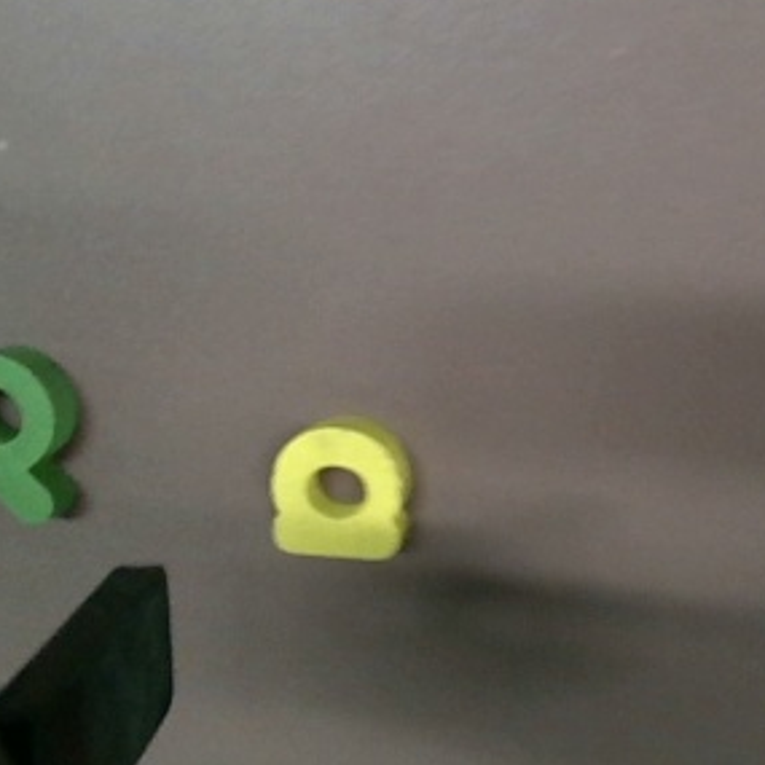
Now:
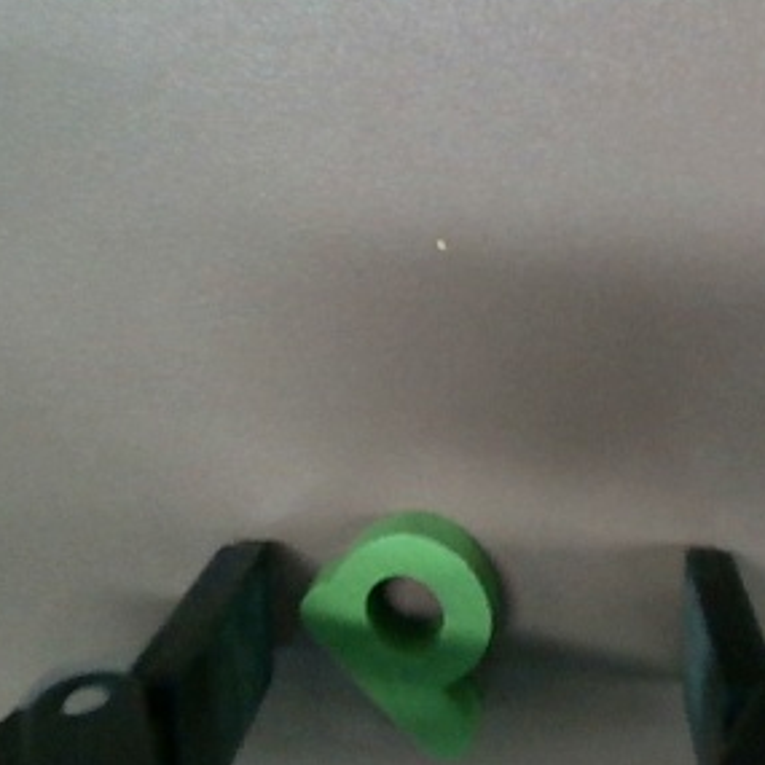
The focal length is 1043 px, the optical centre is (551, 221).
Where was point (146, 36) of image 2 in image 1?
out of view
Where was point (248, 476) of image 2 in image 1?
out of view
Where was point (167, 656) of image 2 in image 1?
on the gripper
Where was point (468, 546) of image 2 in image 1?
[42, 364]
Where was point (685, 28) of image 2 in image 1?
out of view
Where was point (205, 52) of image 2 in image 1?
out of view
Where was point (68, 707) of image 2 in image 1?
on the gripper
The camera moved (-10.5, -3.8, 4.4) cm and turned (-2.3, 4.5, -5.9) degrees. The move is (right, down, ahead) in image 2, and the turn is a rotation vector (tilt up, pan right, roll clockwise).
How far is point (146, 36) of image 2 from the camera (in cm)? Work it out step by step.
Match in image 1: out of view, so can't triangulate
Depth ≈ 14.6 cm
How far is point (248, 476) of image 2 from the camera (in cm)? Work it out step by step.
Match in image 1: out of view, so can't triangulate
Depth ≈ 15.3 cm
